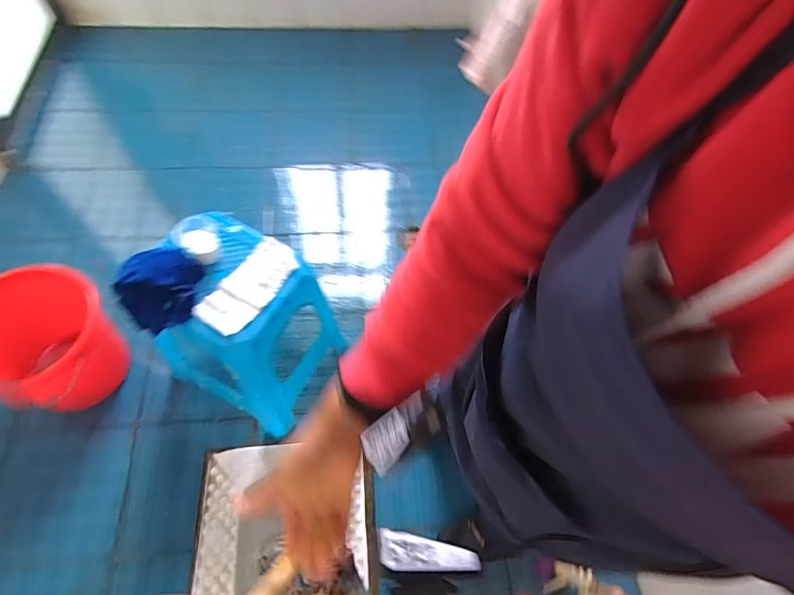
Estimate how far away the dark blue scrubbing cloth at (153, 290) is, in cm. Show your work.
Edge pixels: (115, 275), (204, 275)
True span ≈ 17.1 cm
Span in the image = 204 - 115 = 89 px
Focal length ≈ 450 px
Depth = focal length × true span / span in the image = 450 × 17.1 / 89 = 86.5 cm
